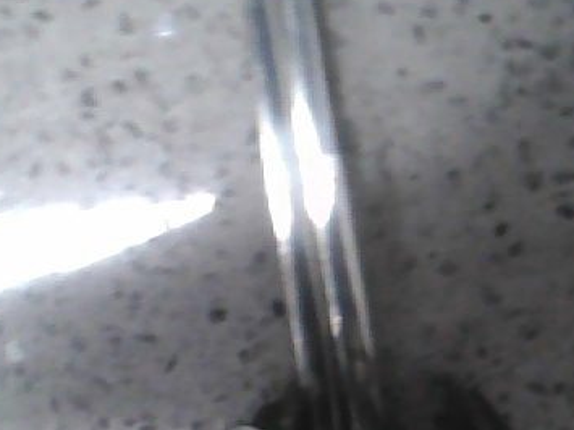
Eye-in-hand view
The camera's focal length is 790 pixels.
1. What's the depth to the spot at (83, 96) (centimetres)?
roughly 11.2 centimetres
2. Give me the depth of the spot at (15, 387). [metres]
roughly 0.122 metres
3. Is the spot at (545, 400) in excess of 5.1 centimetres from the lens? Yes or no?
yes
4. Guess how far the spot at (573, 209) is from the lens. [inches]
roughly 4.5 inches
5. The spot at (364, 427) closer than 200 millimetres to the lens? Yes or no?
yes
